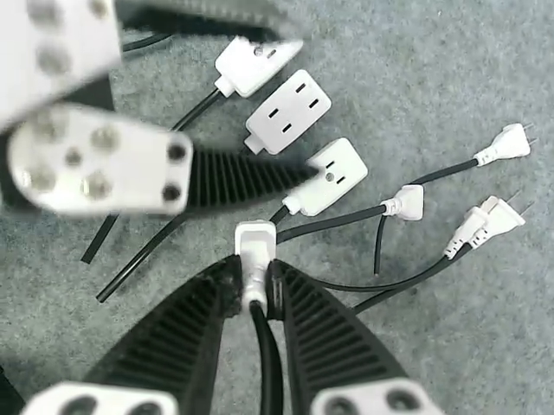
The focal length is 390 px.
<question>distance camera the white plug seen at (299, 103)
Measure in inches. Just the number.</question>
<answer>9.2</answer>
<question>Planning a pinch grasp on the white plug seen at (299, 103): how wide is it in inches? Just the number.</question>
<answer>1.1</answer>
<question>From end to end, how long is the white plug seen at (299, 103) in inches? Just the number.</question>
<answer>2.2</answer>
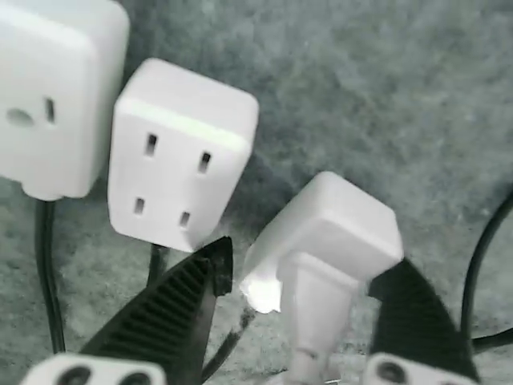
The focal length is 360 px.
<question>distance camera the white socket block seen at (186, 126)
Measure in inches. Just the number.</question>
<answer>3.1</answer>
<question>Planning a pinch grasp on the white socket block seen at (186, 126): how wide is it in inches? Just the number.</question>
<answer>1.2</answer>
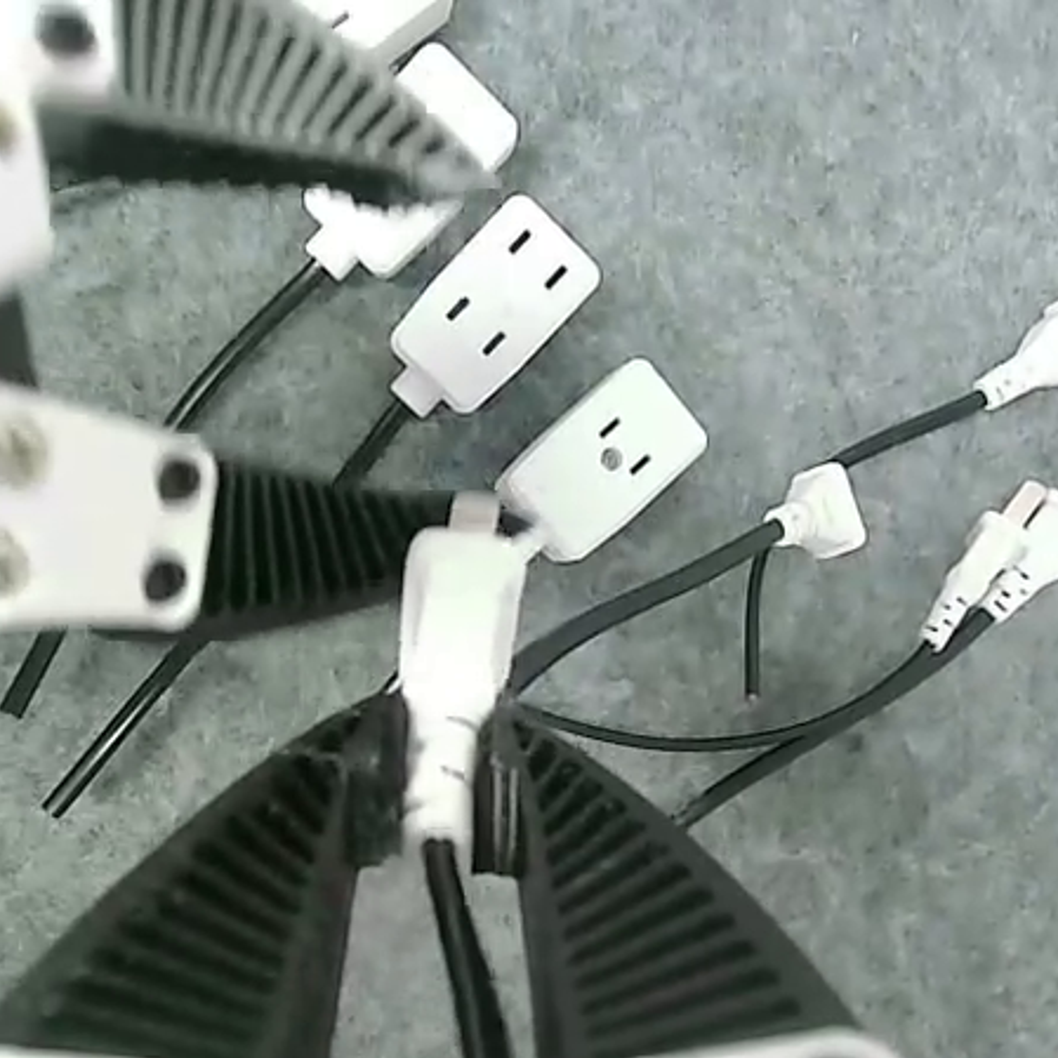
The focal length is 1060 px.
<question>distance camera the white plug seen at (625, 441)
Measure in inches. Just the number.</question>
<answer>10.3</answer>
